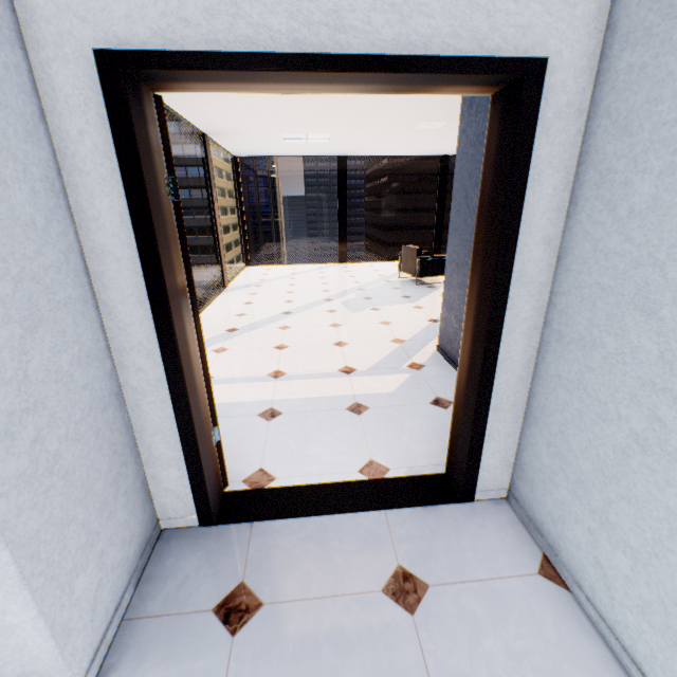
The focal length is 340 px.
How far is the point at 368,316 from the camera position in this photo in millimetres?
5398

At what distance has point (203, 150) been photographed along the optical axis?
21.5ft

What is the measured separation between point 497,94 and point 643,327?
1.08 m

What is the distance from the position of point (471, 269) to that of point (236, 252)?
266 ft

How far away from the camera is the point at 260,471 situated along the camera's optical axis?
226 centimetres

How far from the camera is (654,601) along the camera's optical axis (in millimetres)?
1157

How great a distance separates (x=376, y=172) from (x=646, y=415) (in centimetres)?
7912

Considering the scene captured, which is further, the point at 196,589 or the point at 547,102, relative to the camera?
the point at 196,589

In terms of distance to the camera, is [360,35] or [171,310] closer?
[360,35]

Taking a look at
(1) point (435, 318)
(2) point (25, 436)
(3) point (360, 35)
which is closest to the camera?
(2) point (25, 436)

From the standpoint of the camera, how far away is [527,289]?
5.16 feet

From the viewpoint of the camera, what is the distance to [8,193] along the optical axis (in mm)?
1013

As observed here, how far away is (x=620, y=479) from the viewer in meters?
1.26

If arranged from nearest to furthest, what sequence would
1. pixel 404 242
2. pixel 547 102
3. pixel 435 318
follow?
pixel 547 102
pixel 435 318
pixel 404 242

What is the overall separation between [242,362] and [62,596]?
9.17 feet

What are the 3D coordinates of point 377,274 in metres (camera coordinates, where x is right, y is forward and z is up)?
(1.00, 8.78, 1.66)

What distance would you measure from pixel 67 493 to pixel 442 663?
1522 mm

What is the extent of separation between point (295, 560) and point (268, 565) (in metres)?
0.13

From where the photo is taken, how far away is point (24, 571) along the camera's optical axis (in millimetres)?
1003

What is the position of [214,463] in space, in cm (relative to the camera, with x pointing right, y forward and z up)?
(-71, 193, -71)

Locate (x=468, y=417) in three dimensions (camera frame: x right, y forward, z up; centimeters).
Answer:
(70, 184, -43)

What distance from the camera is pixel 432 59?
1198mm

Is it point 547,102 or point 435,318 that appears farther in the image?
point 435,318
